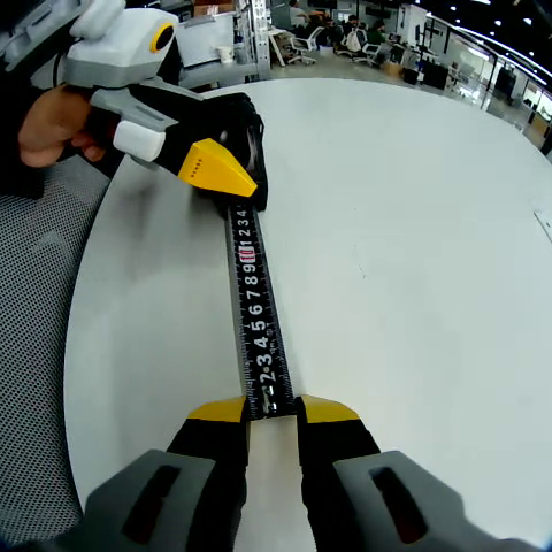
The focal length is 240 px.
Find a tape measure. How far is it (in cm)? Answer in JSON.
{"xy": [266, 380], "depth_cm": 11.1}
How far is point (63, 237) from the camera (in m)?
0.196
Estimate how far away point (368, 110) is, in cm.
29.3
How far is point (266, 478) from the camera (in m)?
0.103
